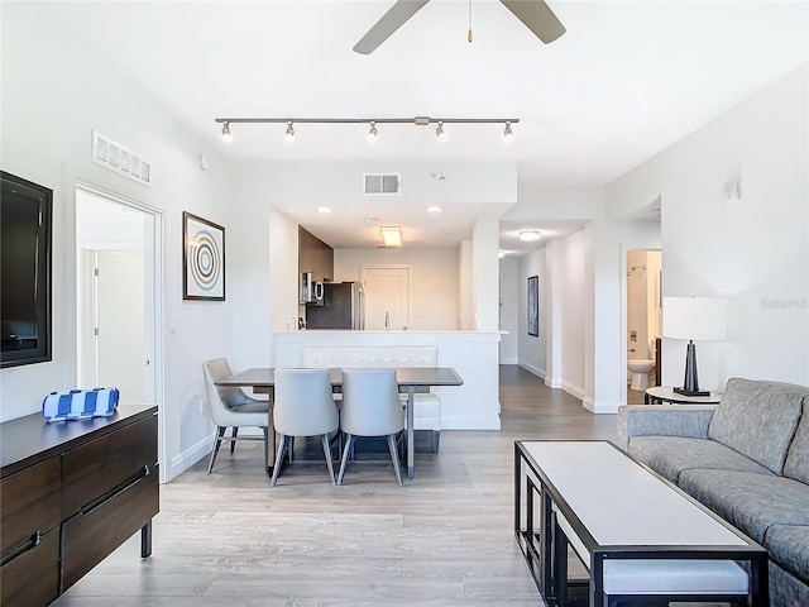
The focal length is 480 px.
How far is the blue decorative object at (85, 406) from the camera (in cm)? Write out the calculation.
Edge pixels: (42, 407), (119, 401)
Real size ≈ 35.0 cm
Size in pixels = √((119 - 42)² + (407 - 401)²) = 77 px
Distance = focal length · real size / size in pixels = 480 · 35.0 / 77 = 218.2 cm
